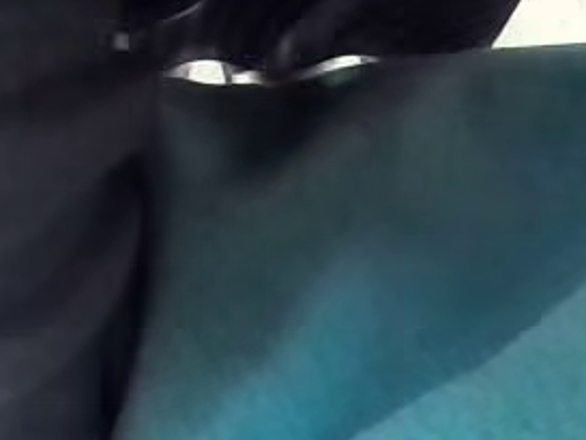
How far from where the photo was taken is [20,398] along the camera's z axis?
59 mm

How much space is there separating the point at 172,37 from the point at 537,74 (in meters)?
0.045

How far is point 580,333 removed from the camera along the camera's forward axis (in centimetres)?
7.0

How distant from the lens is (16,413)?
5.9 cm

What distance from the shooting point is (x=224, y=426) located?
70mm

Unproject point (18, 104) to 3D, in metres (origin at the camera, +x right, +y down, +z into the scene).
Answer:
(-0.020, -0.008, 0.048)

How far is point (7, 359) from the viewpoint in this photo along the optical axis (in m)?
0.058

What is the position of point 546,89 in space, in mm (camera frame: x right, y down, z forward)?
(29, -15, 80)

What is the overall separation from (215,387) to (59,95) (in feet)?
0.117

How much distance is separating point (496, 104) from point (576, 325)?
27 mm

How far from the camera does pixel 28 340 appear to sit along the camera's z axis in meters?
0.058

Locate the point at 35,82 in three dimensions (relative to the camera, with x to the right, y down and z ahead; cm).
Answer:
(-1.9, -1.0, 4.9)

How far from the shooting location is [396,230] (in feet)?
0.253

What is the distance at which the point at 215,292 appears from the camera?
0.240 ft

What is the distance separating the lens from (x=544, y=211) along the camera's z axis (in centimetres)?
7.7

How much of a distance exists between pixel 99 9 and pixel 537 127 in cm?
5.2
